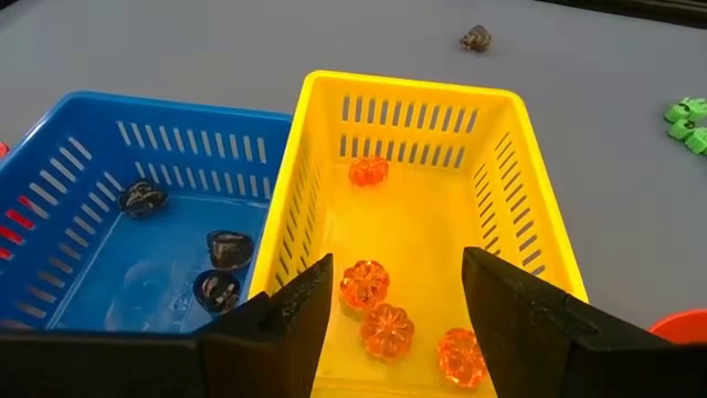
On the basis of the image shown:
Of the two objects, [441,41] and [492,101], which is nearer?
[492,101]

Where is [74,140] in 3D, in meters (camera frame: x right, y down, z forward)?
(-0.132, -0.029, 0.165)

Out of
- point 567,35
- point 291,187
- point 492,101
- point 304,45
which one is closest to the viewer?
point 291,187

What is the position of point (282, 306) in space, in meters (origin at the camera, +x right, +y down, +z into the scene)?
(-0.014, 0.020, 0.068)

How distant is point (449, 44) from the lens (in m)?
0.313

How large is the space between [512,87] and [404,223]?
6.45 inches

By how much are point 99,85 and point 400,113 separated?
22.2 centimetres

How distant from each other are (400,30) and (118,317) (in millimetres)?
302

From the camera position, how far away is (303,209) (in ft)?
0.537

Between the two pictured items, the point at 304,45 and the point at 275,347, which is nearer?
the point at 275,347

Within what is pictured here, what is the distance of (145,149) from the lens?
18.4cm

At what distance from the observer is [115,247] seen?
0.181m

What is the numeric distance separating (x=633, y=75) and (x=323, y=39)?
26.7 cm

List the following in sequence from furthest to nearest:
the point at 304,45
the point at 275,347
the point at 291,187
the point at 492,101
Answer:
the point at 304,45 → the point at 492,101 → the point at 291,187 → the point at 275,347

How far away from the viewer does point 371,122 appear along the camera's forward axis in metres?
0.202

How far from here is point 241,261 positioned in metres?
0.173

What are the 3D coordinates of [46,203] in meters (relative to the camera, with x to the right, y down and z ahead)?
(-0.135, 0.001, 0.154)

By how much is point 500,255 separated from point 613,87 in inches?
8.72

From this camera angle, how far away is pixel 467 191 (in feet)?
0.697

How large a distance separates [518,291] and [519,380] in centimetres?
1.8

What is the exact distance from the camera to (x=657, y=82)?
11.75 inches

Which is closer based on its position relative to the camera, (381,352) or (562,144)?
(381,352)

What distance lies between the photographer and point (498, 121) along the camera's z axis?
0.192 meters
